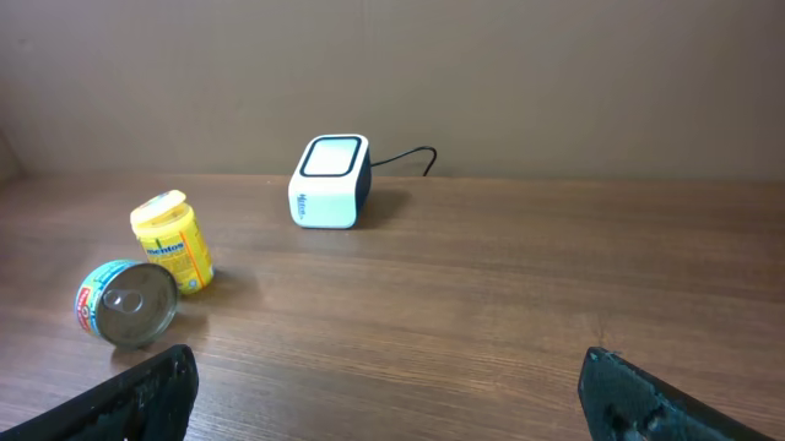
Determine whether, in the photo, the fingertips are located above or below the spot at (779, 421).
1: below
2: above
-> 2
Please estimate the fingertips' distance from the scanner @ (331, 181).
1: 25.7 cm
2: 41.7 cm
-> 2
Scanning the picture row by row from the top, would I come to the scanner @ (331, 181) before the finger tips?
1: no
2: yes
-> 2
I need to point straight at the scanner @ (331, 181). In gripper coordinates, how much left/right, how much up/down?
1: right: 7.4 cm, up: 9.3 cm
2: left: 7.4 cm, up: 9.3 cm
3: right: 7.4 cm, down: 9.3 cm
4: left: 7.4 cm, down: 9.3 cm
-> 4
